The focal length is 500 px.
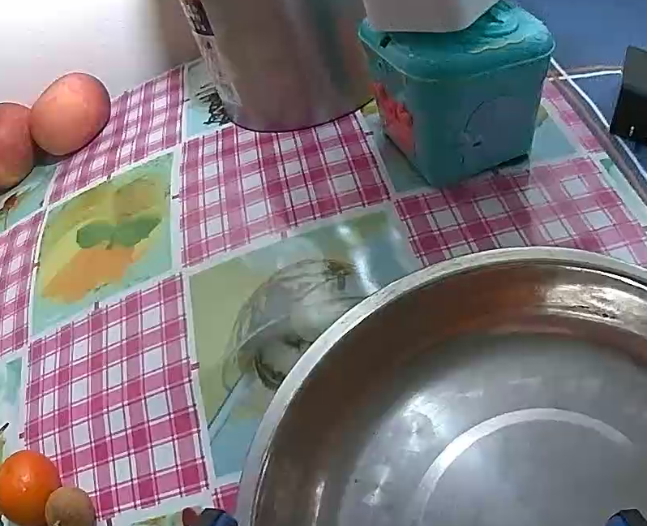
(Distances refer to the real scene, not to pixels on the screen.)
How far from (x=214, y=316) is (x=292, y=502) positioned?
0.111 m

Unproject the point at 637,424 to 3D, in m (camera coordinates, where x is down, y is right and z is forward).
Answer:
(0.063, 0.131, 0.170)

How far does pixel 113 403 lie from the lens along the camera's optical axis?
23.9cm

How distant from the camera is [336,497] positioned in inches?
7.20

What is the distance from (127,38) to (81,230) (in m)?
0.196

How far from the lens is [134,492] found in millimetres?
210

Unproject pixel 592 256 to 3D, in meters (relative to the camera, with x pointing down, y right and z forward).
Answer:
(-0.007, 0.110, 0.185)

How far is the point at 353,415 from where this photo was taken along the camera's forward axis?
0.195 m

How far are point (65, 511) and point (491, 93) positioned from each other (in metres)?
0.277

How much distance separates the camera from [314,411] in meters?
0.186

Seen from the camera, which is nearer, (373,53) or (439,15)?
(439,15)

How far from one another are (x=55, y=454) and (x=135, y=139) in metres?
0.241

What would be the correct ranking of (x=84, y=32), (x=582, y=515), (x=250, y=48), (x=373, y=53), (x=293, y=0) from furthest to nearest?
1. (x=84, y=32)
2. (x=250, y=48)
3. (x=293, y=0)
4. (x=373, y=53)
5. (x=582, y=515)

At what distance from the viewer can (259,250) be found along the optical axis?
0.883 feet

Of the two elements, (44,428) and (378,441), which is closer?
(378,441)

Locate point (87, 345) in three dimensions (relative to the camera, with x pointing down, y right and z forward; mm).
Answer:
(40, -140, 267)

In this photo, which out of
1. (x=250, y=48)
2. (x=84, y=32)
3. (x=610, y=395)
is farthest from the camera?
(x=84, y=32)

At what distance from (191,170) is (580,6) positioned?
36.4 centimetres

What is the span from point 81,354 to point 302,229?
0.480 ft

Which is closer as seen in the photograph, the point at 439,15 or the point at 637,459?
the point at 637,459

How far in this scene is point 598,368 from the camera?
18.6 cm

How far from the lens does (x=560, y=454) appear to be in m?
0.173

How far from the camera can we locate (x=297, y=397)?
18.2 centimetres
